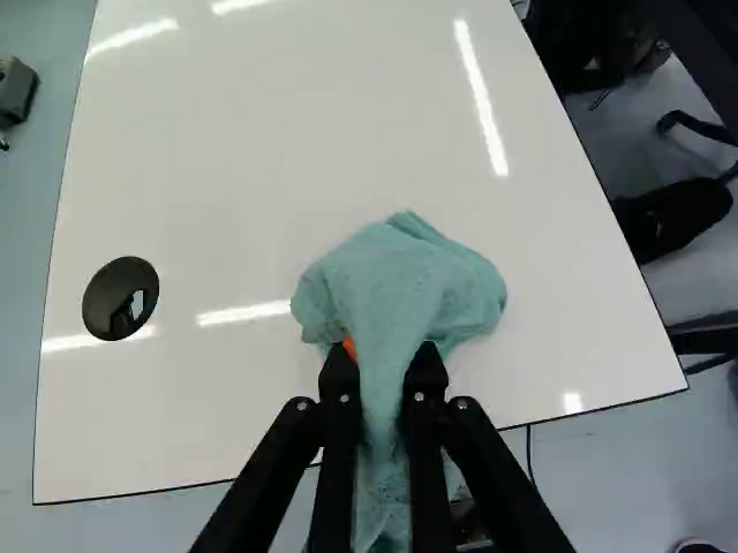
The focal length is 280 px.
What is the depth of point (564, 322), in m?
0.242
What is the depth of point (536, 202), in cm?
27.2
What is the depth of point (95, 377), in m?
0.255
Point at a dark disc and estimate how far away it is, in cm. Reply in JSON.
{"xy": [119, 297], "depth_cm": 27.5}
